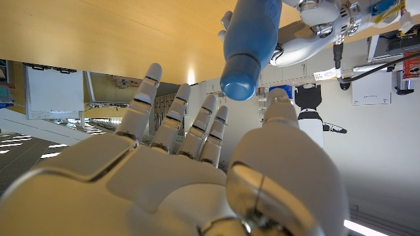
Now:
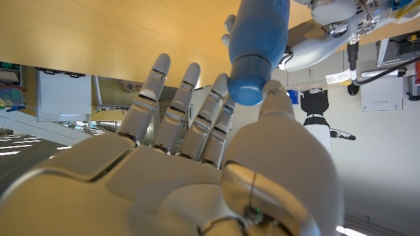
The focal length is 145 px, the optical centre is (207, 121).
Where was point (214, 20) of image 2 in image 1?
[211, 16]
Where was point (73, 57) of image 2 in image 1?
[65, 52]
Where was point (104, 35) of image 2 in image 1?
[97, 30]
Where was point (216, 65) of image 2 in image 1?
[211, 60]
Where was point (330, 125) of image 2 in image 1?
[323, 119]
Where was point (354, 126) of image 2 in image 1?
[346, 120]
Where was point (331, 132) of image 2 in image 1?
[324, 126]
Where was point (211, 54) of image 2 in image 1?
[207, 49]
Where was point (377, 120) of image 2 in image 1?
[366, 114]
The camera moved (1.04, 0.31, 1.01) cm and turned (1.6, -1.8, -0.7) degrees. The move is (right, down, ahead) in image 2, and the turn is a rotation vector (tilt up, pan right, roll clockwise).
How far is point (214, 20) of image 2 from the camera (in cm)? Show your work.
In image 1: (211, 16)
Lens distortion: small, but non-square pixels can throw off triangulation
Estimated depth ≈ 70.0 cm
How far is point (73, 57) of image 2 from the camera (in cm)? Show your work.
In image 1: (65, 52)
Lens distortion: small, but non-square pixels can throw off triangulation
Estimated depth ≈ 108.1 cm
